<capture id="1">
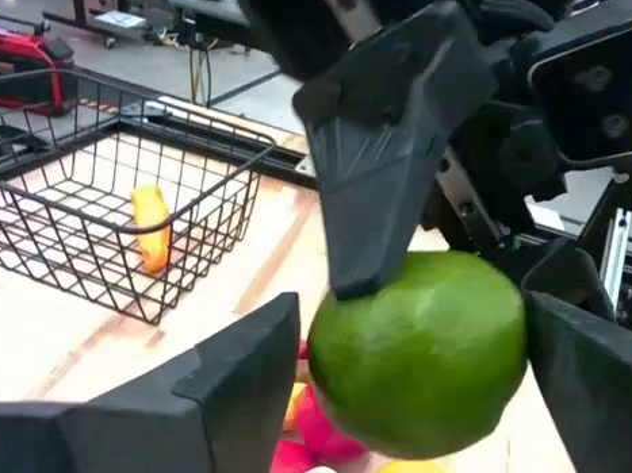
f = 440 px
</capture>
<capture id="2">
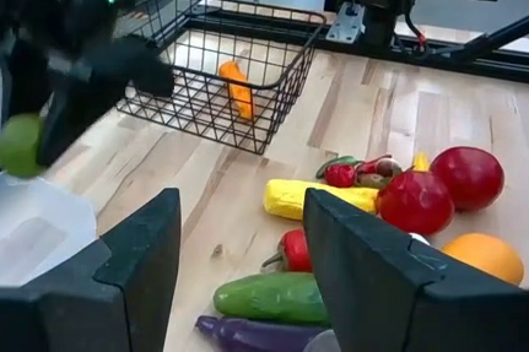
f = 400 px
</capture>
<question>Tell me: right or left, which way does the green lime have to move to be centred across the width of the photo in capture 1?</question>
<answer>Left</answer>
